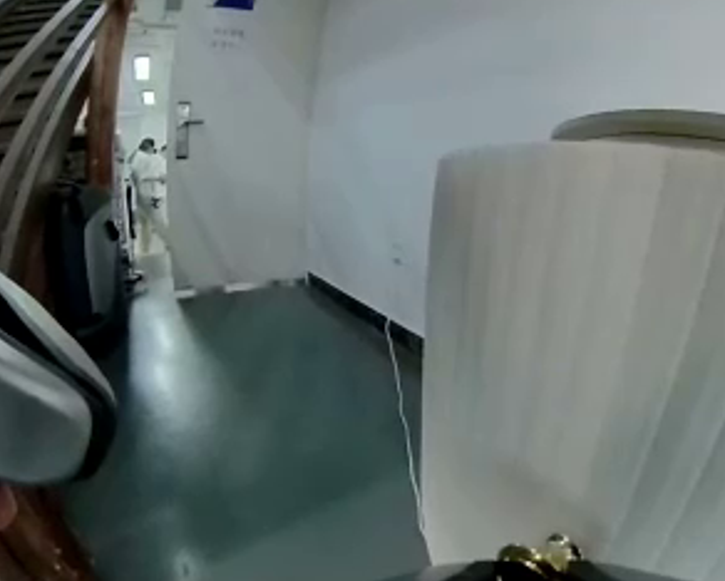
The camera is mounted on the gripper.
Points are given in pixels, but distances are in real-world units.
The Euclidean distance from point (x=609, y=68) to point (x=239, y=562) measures 143 cm.
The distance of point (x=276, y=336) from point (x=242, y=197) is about 118 cm.
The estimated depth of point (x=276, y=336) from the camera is 196 cm.
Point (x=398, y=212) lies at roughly 169 cm from the camera.
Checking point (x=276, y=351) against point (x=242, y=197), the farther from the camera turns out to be point (x=242, y=197).
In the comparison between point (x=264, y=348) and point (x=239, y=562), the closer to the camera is point (x=239, y=562).
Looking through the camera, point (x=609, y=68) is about 77 cm away.
